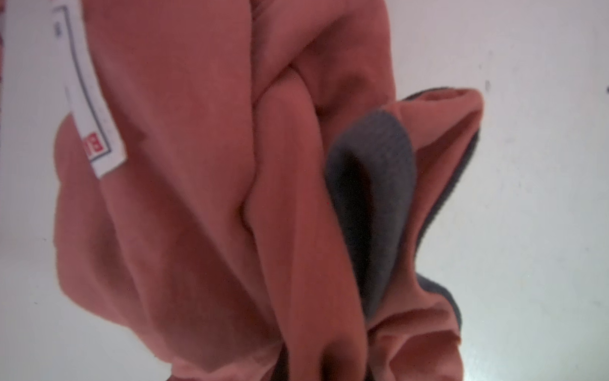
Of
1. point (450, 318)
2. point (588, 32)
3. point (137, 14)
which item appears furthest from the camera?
point (588, 32)

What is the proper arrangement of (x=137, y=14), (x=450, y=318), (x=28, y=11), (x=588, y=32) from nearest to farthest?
(x=137, y=14) < (x=450, y=318) < (x=588, y=32) < (x=28, y=11)

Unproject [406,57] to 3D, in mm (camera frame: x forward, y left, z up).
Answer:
(151, -63, 76)

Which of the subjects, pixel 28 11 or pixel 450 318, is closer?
pixel 450 318

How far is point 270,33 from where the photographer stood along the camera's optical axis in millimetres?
78

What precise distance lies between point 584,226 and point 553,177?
3.4cm

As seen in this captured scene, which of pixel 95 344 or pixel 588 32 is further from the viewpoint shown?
pixel 95 344

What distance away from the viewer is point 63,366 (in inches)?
8.29

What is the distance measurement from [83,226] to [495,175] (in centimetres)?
19.8

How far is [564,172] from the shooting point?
14.1 centimetres

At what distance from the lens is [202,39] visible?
0.068m

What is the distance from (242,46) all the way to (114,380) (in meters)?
0.257

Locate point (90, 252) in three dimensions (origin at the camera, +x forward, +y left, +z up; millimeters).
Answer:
(83, 67, -18)

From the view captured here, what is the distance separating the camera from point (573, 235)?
0.143m

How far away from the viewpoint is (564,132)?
0.139m

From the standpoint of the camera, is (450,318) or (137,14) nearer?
(137,14)

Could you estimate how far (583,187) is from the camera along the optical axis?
14.0 centimetres

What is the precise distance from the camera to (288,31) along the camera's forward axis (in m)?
0.079

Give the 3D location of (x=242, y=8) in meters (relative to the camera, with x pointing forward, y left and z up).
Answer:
(0.072, 0.017, 0.047)

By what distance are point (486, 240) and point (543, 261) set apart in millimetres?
36

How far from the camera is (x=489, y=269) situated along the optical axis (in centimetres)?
15.2

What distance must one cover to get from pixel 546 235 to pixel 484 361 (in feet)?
0.281

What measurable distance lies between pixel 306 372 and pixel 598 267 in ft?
0.647
